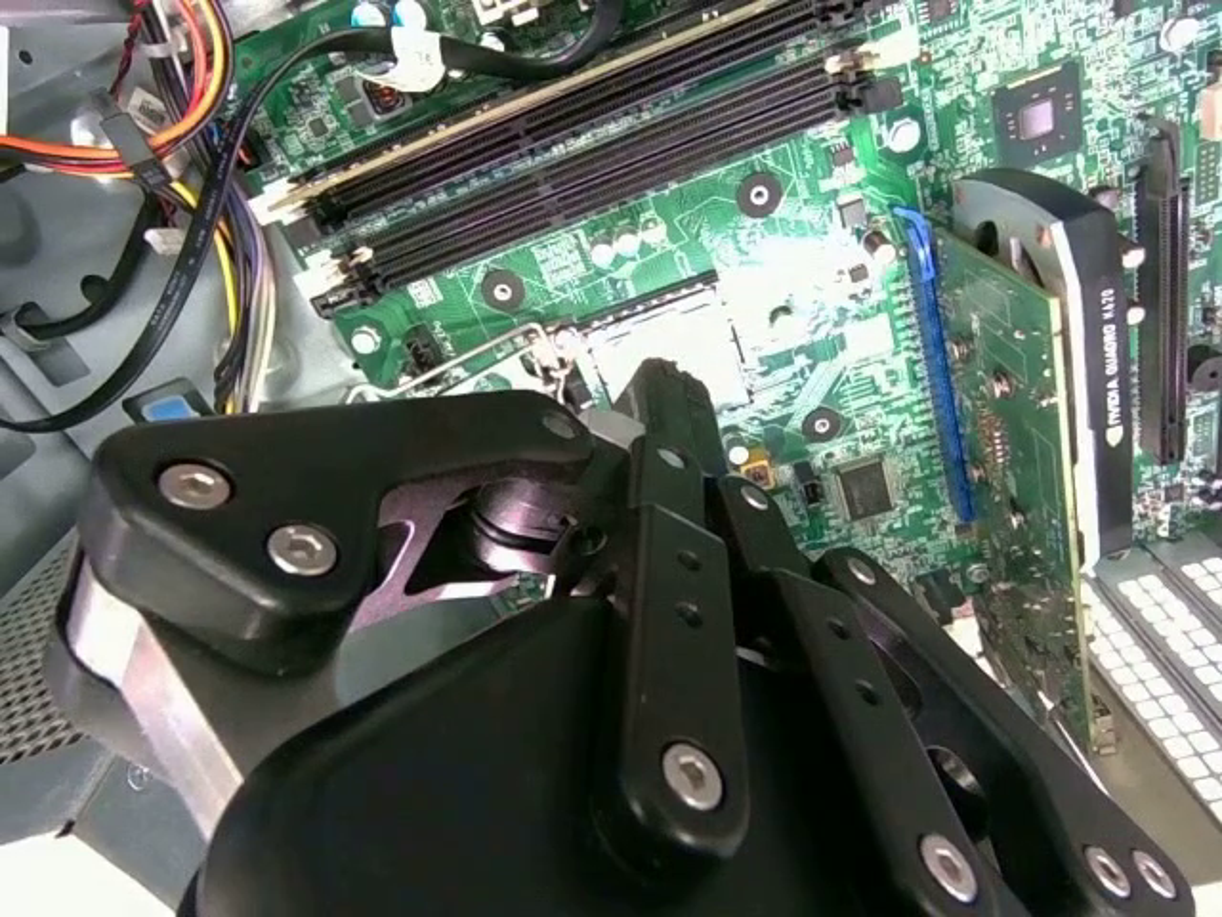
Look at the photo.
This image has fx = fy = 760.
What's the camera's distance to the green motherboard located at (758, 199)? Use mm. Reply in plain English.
It's roughly 202 millimetres from the lens.
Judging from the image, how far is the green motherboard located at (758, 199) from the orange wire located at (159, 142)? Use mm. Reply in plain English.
About 142 millimetres.
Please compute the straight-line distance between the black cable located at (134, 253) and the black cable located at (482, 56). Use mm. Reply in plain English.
It's about 123 millimetres.
